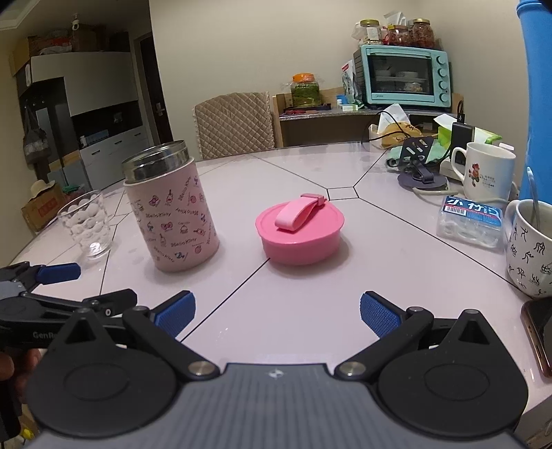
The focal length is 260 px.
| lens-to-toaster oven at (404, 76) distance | 92 cm |
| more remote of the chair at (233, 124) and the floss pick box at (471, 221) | The chair |
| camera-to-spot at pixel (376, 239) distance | 27 cm |
